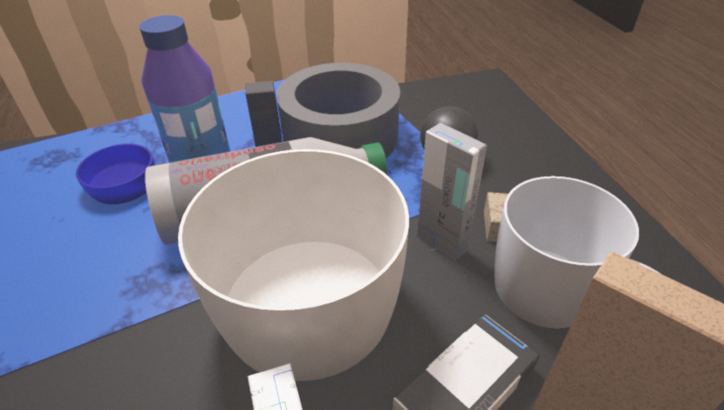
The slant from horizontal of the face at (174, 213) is 65°.
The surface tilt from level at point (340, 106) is 90°.
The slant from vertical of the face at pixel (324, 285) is 90°.
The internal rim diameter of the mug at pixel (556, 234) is 7.1 centimeters.
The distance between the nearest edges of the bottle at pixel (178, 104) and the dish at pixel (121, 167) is 1.1 centimeters.
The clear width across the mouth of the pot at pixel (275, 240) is 12.0 centimeters.
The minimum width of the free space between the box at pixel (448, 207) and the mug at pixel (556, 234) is 2.0 centimeters.
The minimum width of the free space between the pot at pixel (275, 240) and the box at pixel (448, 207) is 3.5 centimeters.
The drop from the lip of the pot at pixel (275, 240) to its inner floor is 7.6 centimeters.
